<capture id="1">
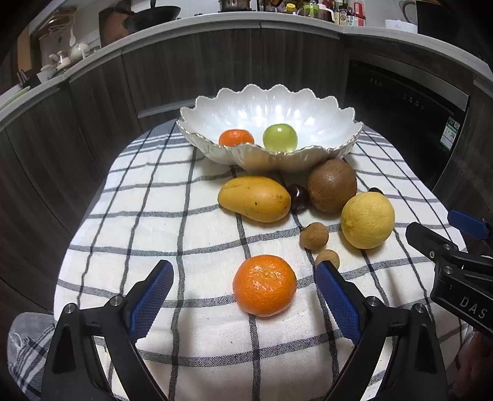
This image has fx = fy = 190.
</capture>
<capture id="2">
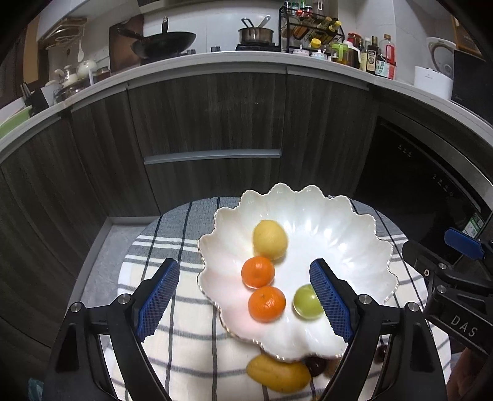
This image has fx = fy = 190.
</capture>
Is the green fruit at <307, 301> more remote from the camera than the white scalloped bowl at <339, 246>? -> nope
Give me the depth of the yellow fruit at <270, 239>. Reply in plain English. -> The yellow fruit at <270, 239> sits 26 cm from the camera.
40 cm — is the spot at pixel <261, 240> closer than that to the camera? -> yep
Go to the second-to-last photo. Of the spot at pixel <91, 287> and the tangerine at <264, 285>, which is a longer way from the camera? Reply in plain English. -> From the camera's viewpoint, the farther of the spot at pixel <91, 287> and the tangerine at <264, 285> is the spot at pixel <91, 287>.
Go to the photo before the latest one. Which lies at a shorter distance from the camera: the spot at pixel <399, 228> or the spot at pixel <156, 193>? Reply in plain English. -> Of the spot at pixel <399, 228> and the spot at pixel <156, 193>, the lower depth value goes to the spot at pixel <399, 228>.
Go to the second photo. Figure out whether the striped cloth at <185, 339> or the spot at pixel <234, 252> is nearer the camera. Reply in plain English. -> Of the spot at pixel <234, 252> and the striped cloth at <185, 339>, the camera is closer to the striped cloth at <185, 339>.
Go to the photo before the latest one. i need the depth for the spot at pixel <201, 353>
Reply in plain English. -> The spot at pixel <201, 353> sits 11 cm from the camera.
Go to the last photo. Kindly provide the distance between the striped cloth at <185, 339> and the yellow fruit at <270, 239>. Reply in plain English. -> The real-world distance between the striped cloth at <185, 339> and the yellow fruit at <270, 239> is approximately 19 cm.
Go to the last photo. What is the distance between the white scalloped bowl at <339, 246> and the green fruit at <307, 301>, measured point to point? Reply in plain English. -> The distance from the white scalloped bowl at <339, 246> to the green fruit at <307, 301> is 14 cm.
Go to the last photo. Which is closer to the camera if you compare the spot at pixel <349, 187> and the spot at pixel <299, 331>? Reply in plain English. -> Checking the spot at pixel <349, 187> against the spot at pixel <299, 331>, the one with less depth is the spot at pixel <299, 331>.
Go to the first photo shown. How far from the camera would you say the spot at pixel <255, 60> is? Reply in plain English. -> In camera coordinates, the spot at pixel <255, 60> has a depth of 60 cm.
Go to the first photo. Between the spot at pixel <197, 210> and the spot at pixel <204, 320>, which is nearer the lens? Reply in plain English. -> Looking at the spot at pixel <204, 320> and the spot at pixel <197, 210>, the camera sits closer to the spot at pixel <204, 320>.
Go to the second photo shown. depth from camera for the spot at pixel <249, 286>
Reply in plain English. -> The spot at pixel <249, 286> has a depth from the camera of 24 cm.
